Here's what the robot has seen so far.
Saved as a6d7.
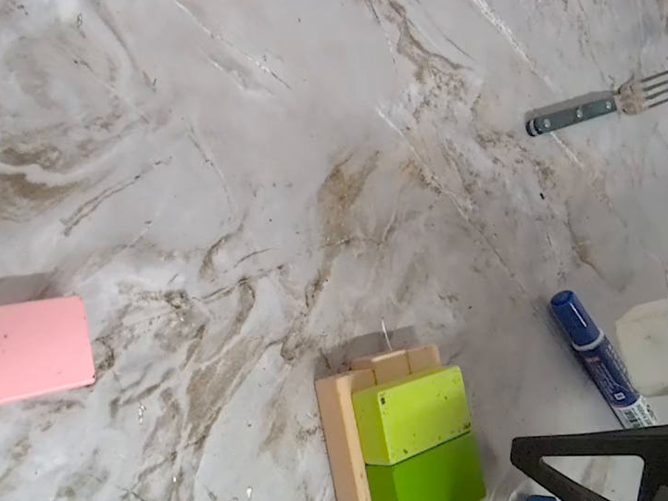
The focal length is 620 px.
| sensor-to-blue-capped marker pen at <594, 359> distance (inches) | 17.6 |
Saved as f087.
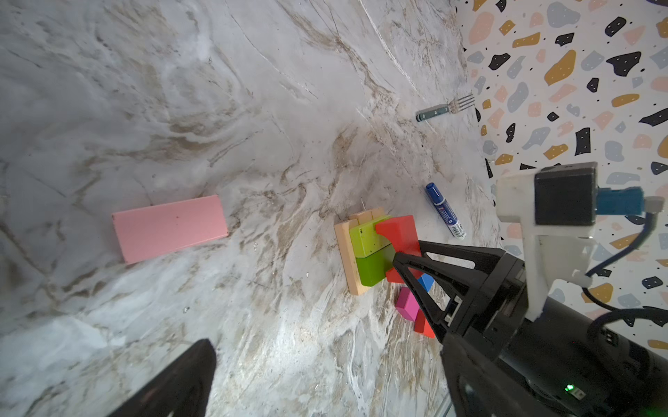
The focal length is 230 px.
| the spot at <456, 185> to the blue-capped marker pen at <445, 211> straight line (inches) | 4.3 |
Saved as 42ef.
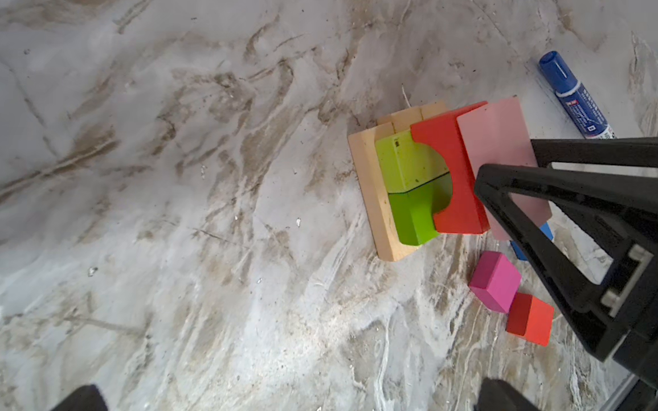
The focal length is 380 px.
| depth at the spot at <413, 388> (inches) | 10.3 |
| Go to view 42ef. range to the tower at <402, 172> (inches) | 8.6 |
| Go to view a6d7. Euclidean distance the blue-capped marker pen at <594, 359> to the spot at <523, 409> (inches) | 2.9 |
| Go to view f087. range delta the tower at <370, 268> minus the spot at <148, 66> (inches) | 3.2 |
